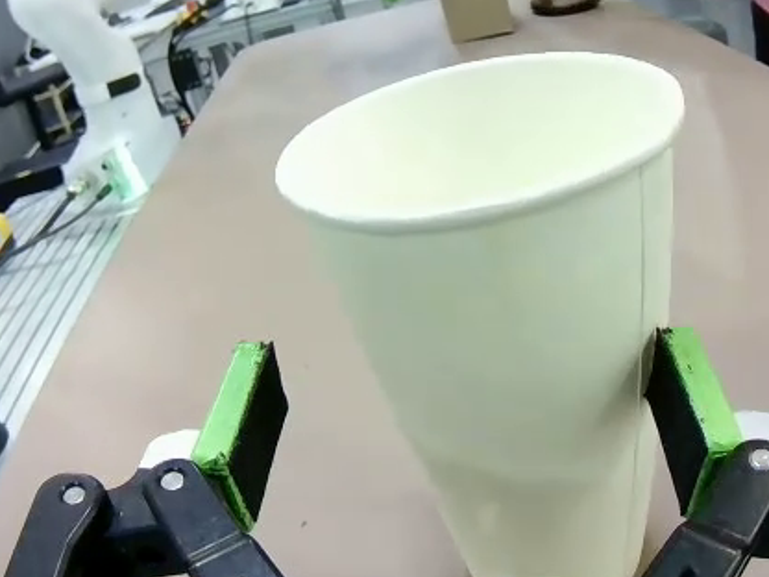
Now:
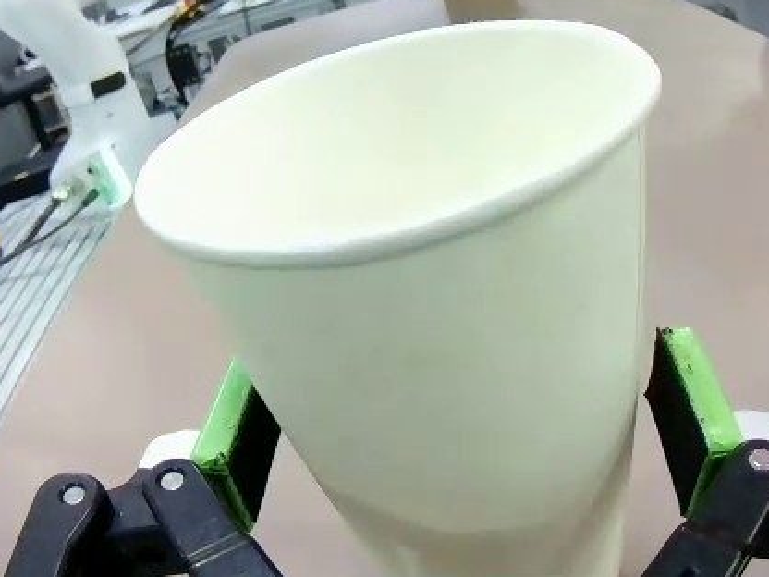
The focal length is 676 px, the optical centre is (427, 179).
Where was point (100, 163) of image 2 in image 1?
[114, 160]
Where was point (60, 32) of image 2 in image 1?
[79, 33]
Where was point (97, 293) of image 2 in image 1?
[128, 271]
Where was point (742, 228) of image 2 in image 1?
[705, 217]
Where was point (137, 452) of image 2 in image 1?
[177, 400]
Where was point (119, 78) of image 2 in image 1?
[134, 79]
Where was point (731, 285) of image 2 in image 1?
[692, 263]
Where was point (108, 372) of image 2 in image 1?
[145, 337]
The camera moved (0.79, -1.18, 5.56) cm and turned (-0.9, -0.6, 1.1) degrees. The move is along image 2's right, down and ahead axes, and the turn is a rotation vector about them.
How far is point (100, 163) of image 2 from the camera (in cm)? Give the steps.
In image 1: (114, 160)
Lens distortion: too large to triangulate
Estimated depth ≈ 88.7 cm
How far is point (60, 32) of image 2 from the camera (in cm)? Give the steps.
In image 1: (79, 33)
Lens distortion: too large to triangulate
Estimated depth ≈ 80.0 cm
